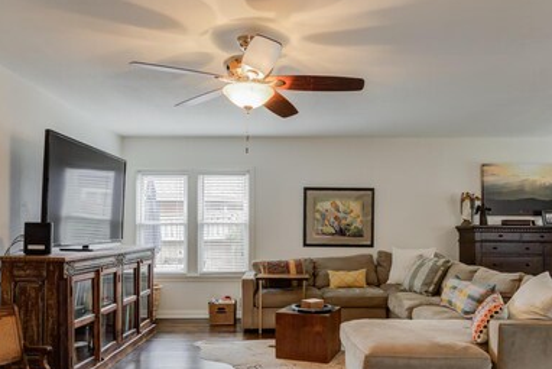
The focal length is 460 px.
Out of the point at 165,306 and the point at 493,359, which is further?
the point at 165,306

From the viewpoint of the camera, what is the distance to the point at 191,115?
542cm

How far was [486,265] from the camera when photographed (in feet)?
19.7

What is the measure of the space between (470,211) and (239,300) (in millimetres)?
3553

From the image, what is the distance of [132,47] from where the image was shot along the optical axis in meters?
3.41

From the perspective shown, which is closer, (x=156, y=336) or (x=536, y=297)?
(x=536, y=297)

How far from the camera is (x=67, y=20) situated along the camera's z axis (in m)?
3.01

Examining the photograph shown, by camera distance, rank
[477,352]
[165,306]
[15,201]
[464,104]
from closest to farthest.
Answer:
[477,352] → [15,201] → [464,104] → [165,306]

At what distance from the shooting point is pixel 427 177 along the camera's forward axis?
6773 millimetres

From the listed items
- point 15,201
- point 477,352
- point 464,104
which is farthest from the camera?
point 464,104

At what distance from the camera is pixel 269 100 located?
354 centimetres

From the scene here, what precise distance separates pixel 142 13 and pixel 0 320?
89.3 inches

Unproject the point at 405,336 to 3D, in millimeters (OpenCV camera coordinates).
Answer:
(914, 1074, 3170)

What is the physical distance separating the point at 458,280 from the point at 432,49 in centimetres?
246

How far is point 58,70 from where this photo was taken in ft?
12.9

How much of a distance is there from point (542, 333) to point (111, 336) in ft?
12.0

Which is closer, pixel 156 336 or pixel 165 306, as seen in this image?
pixel 156 336

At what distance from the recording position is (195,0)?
2.72 meters

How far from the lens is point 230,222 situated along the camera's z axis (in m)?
6.74

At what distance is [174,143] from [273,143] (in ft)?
4.76

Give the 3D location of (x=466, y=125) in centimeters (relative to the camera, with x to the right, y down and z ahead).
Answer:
(240, -73, 595)

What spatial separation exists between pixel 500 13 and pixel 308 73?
151 cm

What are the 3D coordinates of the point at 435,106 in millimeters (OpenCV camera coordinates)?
(1705, -816, 5047)
